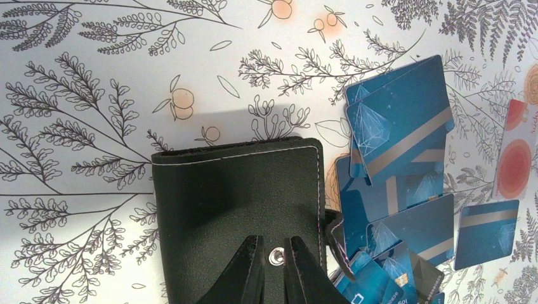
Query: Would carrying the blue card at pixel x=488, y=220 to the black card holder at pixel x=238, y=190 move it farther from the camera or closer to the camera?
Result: closer
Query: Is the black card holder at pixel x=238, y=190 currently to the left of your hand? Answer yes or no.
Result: yes
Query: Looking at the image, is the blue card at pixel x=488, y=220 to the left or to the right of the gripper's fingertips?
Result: right
